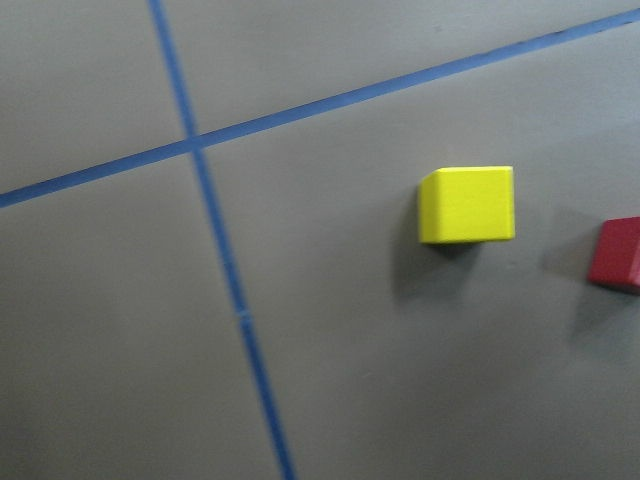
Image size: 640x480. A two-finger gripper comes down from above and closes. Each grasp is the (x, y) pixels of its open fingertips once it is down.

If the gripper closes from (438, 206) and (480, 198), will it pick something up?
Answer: No

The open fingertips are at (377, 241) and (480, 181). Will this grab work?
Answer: No

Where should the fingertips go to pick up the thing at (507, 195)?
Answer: [[424, 259], [492, 158]]

